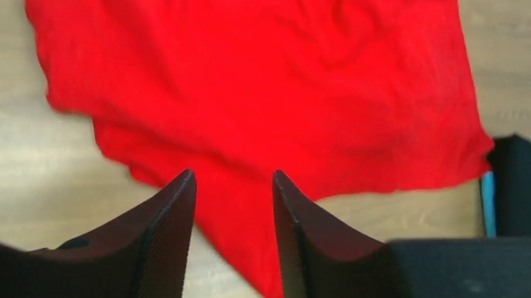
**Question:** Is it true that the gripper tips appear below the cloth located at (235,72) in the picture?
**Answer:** yes

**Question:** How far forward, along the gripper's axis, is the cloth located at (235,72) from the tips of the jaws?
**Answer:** 7.8 in

